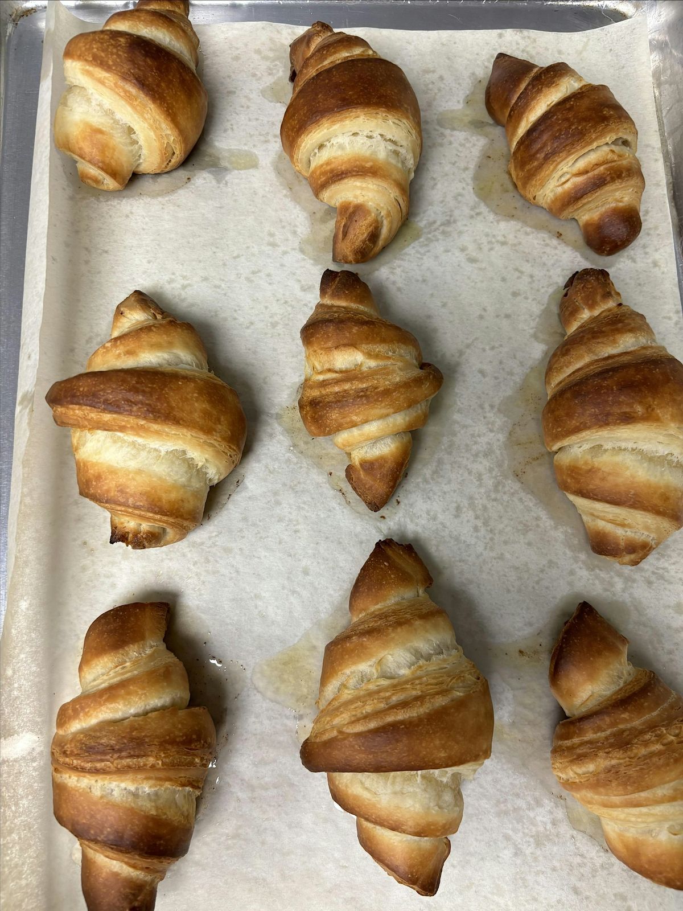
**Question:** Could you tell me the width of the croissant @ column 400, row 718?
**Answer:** 3.1 inches

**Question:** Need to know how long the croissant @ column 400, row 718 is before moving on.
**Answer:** 6.0 inches

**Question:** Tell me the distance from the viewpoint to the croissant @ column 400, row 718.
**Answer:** 12.4 inches

